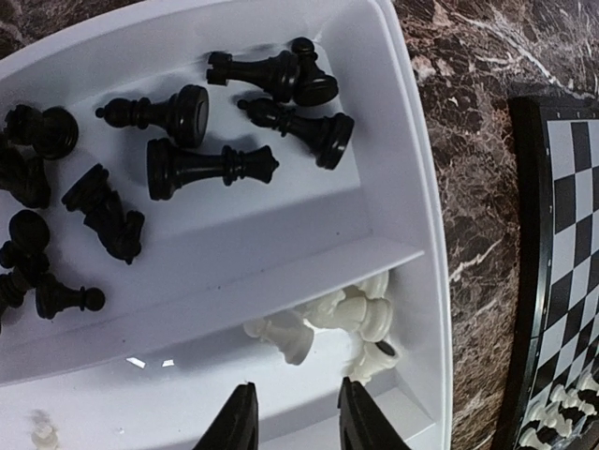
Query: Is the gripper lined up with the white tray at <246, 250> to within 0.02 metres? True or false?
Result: False
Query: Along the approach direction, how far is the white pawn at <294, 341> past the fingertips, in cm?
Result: 2.3 centimetres
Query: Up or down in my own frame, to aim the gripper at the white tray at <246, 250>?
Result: Up
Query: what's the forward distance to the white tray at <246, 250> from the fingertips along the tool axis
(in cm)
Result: 3.4 centimetres
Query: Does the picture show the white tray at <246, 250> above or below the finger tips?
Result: Above
